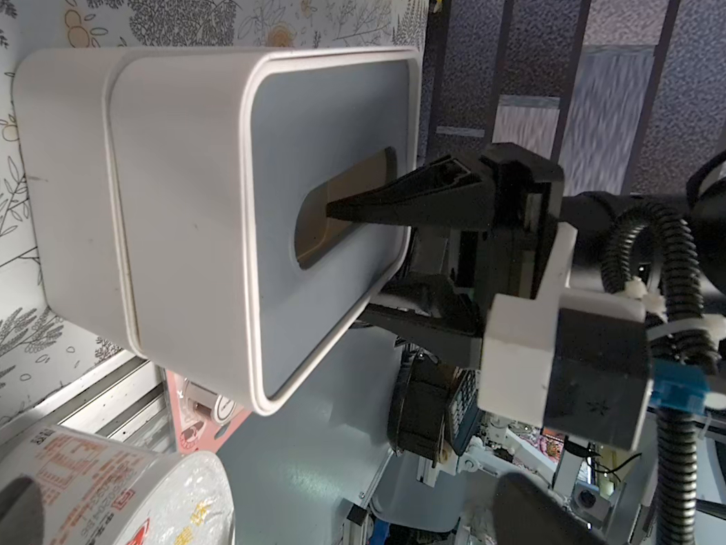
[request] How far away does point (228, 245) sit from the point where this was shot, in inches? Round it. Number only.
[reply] 6
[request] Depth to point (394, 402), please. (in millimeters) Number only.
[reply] 920
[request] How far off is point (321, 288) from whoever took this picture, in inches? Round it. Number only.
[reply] 8
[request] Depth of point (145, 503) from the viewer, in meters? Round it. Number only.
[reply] 0.16
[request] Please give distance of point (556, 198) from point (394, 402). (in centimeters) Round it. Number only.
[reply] 74
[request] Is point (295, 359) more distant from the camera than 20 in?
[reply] no
